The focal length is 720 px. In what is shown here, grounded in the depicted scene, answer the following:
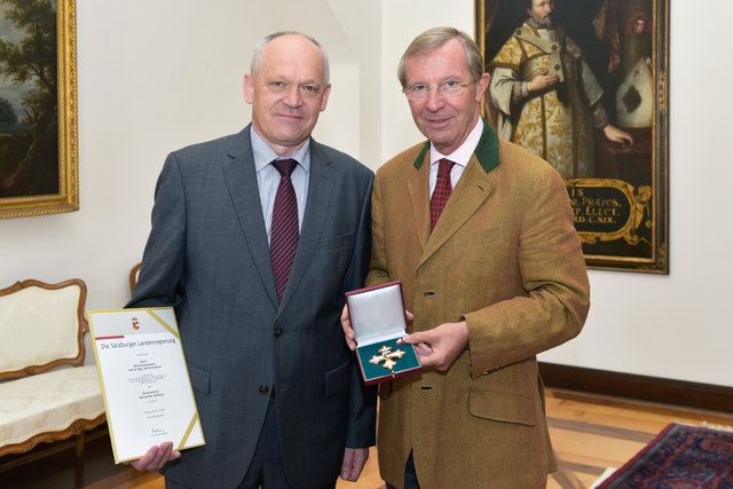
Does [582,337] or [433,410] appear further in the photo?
[582,337]

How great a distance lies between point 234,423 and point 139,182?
3.18 m

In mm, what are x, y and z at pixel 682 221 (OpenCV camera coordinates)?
(2342, -170, 5336)

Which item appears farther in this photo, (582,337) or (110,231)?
(582,337)

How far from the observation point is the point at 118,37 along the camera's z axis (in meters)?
4.59

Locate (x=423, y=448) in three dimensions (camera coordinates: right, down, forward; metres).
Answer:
(0.16, 0.57, 2.02)

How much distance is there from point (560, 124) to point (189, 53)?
2.87 metres

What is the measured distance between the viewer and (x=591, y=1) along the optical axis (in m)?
5.45

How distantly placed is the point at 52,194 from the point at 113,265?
673mm

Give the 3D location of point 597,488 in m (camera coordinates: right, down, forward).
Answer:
(1.30, 1.38, 4.05)

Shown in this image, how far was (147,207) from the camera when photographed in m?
4.90

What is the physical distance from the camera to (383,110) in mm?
6395

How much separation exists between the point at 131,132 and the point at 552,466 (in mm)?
3610

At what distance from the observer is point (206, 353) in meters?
2.03

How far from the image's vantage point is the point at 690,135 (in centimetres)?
525

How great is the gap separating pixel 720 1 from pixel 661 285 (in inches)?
81.6

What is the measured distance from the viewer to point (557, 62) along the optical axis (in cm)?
562

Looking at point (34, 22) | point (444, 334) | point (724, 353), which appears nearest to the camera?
point (444, 334)

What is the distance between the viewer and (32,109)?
13.4 feet

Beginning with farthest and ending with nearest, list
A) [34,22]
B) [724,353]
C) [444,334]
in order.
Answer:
1. [724,353]
2. [34,22]
3. [444,334]

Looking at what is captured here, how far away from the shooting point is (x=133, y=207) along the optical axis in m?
4.80

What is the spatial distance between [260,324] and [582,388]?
172 inches

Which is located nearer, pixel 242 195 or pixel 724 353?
pixel 242 195
